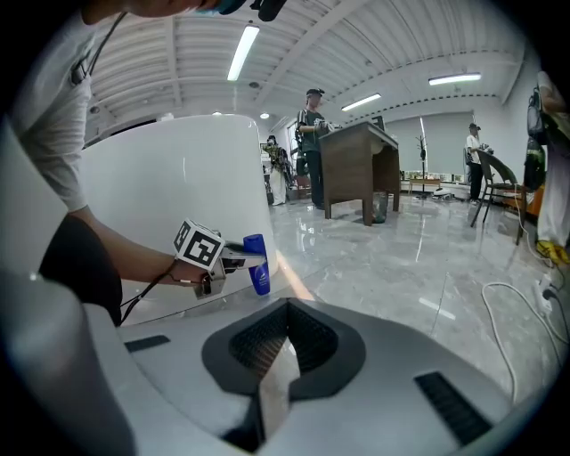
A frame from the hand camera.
Taking depth into account, the tub wall near [169, 179] and the bottle near [260, 280] are 36.9cm apart.
The estimated depth of the tub wall near [169, 179] from the camera is 27.0cm.
Checking the spot at pixel [221, 258] against the bottle near [260, 280], the one with less depth is the spot at pixel [221, 258].
Of the spot at pixel [350, 280] and the spot at pixel [329, 223], the more distant from the viewpoint is the spot at pixel [329, 223].
The spot at pixel [216, 289] is at a depth of 26.7cm.
Between the spot at pixel [294, 216] and the spot at pixel [318, 222], the one closer to the camera is the spot at pixel [318, 222].
The depth of the spot at pixel [311, 207] is 206.7cm.
